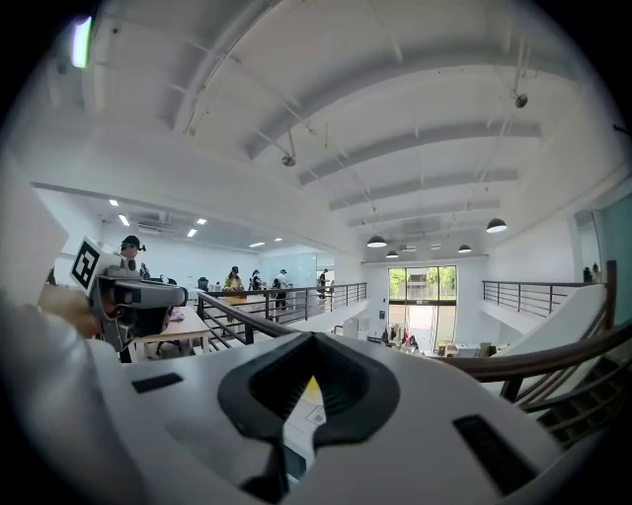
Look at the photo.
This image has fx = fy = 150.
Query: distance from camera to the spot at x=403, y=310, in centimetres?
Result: 665.3 cm
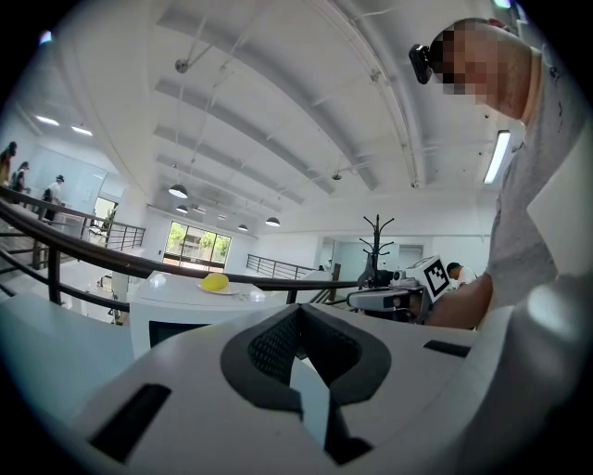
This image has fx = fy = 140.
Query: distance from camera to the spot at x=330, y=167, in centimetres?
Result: 363.0 cm
